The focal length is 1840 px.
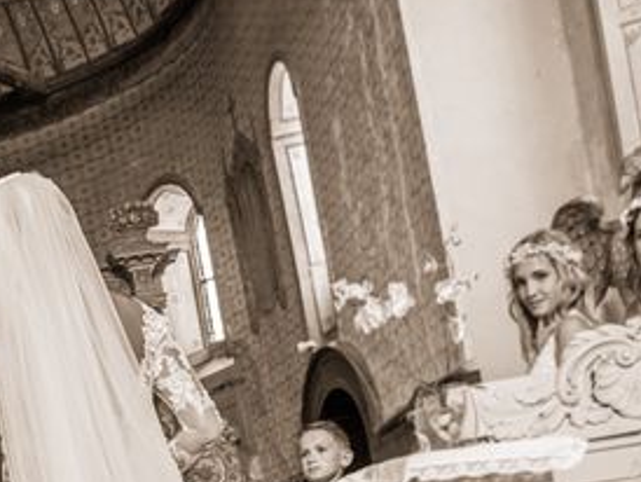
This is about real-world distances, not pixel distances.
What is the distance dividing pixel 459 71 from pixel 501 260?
1215mm

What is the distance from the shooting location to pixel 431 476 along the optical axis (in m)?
5.33

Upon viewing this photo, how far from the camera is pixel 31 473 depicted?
190 inches

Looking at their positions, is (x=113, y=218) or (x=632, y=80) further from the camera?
(x=113, y=218)

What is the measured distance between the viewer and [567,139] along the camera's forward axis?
36.7 ft

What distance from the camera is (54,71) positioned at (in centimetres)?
1966

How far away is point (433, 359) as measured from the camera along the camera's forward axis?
1130 centimetres

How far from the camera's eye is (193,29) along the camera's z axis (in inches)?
710

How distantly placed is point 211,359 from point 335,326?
3.61 meters

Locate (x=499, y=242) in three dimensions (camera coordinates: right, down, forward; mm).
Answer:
(1063, 7, 10954)

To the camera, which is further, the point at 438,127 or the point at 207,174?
the point at 207,174

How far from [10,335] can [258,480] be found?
12.1 meters

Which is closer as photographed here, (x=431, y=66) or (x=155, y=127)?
(x=431, y=66)

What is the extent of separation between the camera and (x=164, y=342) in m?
7.46

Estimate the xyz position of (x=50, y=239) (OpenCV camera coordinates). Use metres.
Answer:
(-0.75, 0.00, 5.10)

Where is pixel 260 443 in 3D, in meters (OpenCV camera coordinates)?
(-0.56, 1.89, 17.20)

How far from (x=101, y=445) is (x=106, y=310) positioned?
0.42m

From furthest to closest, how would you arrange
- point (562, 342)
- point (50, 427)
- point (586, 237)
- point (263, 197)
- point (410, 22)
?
point (263, 197)
point (410, 22)
point (586, 237)
point (562, 342)
point (50, 427)

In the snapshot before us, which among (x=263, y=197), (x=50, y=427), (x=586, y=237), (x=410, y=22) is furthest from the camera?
(x=263, y=197)

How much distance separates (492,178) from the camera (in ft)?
36.3

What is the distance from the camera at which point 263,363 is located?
17185mm

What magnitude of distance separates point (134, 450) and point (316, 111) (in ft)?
30.1

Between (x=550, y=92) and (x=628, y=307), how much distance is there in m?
2.98
